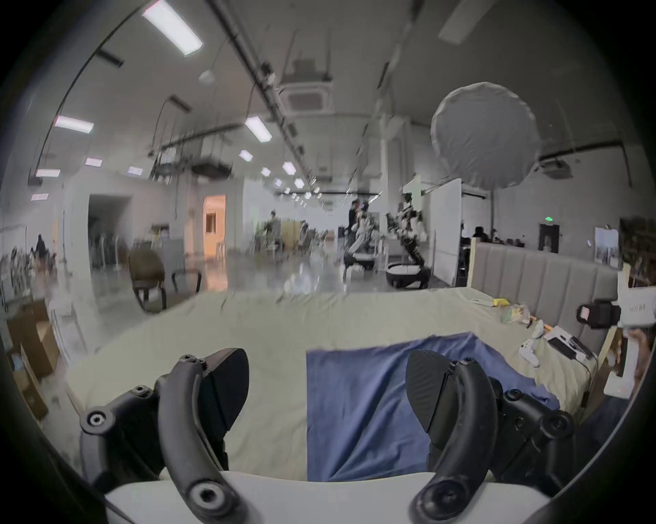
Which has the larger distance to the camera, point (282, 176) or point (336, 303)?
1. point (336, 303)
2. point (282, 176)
2. point (282, 176)
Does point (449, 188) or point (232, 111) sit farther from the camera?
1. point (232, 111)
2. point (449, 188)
1. point (232, 111)
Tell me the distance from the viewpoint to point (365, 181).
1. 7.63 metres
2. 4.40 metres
1. 7.63 metres
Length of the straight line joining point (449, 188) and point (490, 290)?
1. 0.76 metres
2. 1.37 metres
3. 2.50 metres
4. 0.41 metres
3. 2.50 metres
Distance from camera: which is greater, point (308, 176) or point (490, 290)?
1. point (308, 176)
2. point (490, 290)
1. point (308, 176)
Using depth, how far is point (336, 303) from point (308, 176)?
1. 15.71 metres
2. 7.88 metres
2. 7.88 metres
